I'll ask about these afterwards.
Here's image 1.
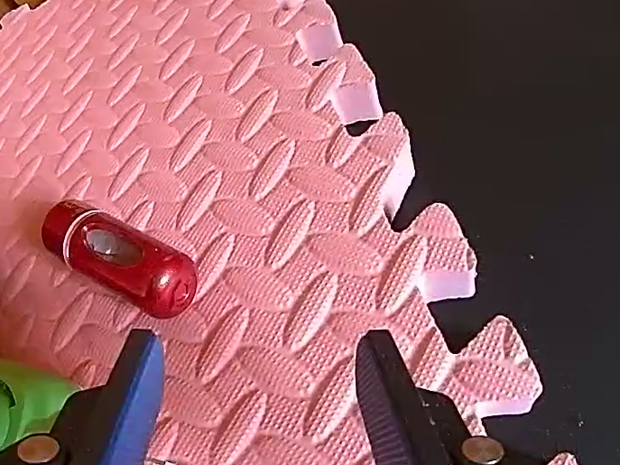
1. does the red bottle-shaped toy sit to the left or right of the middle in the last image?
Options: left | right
left
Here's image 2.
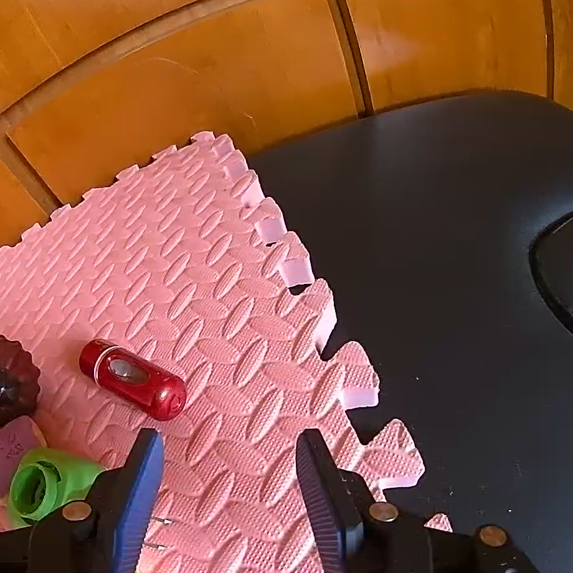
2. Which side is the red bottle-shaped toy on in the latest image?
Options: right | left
left
